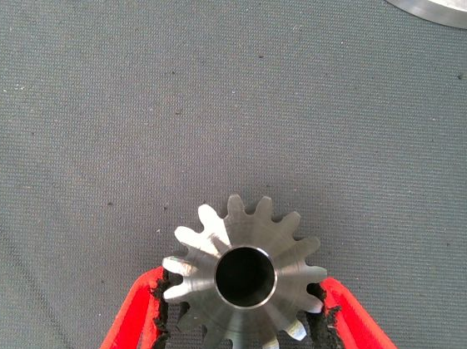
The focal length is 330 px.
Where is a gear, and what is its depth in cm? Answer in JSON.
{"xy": [226, 282], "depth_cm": 8.3}
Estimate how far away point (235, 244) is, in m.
0.08
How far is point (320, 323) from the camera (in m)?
0.08
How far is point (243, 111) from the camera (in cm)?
11.8
